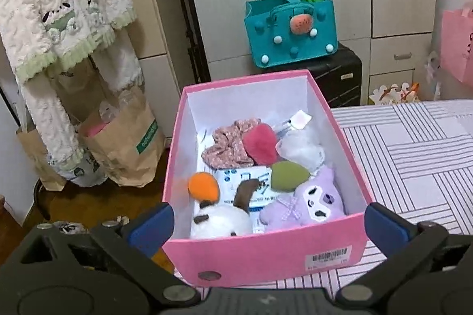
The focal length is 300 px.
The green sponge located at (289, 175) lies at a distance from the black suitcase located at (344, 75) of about 724 mm.
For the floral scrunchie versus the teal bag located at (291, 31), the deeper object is the teal bag.
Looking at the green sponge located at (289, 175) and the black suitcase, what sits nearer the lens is the green sponge.
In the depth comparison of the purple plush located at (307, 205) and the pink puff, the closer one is the purple plush.
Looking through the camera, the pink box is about 271 mm away.
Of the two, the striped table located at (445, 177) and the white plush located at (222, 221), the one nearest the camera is the white plush.
